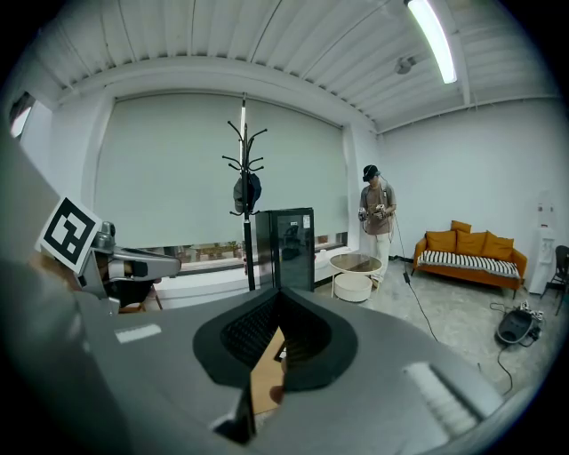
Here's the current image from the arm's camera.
Seen from the camera, the spot at pixel column 260, row 244 lies at a depth of 117.2 cm.
Of the spot at pixel column 298, row 203 and the spot at pixel column 188, row 215, the camera is farther from the spot at pixel column 298, row 203.
The spot at pixel column 191, row 228 lies at roughly 115.7 cm from the camera.
Taking depth into account, the spot at pixel column 188, row 215 and the spot at pixel column 191, row 228 are 13.2 cm apart.
From the viewpoint of this photo, the spot at pixel column 195, row 177 is 113.8 cm away.
The spot at pixel column 192, row 173 lies at roughly 112.2 cm from the camera.
Looking through the camera, the spot at pixel column 308, row 252 is about 105.5 cm away.
